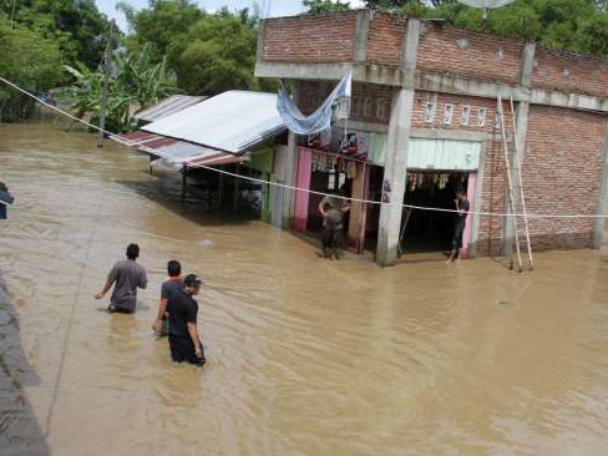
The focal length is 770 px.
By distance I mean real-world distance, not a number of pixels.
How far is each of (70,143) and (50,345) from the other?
26780mm

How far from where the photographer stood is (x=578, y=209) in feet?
62.6

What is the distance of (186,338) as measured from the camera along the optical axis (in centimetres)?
910

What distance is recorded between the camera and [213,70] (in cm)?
4472

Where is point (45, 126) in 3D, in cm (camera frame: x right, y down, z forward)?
(-1447, -569, 4334)

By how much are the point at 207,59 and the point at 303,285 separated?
33.5 meters

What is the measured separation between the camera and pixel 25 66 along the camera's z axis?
41984 millimetres

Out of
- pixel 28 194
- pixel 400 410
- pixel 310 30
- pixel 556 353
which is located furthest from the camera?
pixel 28 194

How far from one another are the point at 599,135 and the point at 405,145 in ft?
22.5

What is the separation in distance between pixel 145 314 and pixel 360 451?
4.78 metres

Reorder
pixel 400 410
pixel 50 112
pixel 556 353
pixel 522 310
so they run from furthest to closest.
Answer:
pixel 50 112 > pixel 522 310 > pixel 556 353 > pixel 400 410

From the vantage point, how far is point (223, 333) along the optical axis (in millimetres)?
10808

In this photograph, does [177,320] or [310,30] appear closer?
[177,320]

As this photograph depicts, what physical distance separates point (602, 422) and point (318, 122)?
8.53 meters

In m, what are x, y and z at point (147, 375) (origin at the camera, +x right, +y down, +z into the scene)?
(-1.81, 1.71, 8.95)

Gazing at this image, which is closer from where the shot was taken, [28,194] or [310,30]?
[310,30]

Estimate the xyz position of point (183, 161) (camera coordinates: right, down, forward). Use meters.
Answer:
(-2.81, -1.56, 18.00)

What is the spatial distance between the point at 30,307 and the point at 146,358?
2.75 m

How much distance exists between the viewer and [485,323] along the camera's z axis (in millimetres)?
12239

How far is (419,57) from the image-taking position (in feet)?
49.1

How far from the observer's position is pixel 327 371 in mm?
9589

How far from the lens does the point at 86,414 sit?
7863 millimetres

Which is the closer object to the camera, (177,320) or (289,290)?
(177,320)
